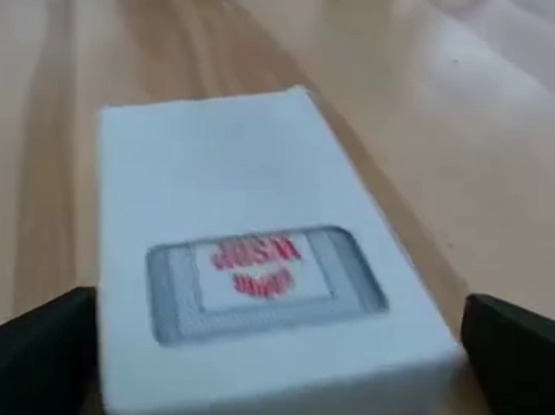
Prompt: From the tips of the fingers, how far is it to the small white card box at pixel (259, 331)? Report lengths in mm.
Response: 22

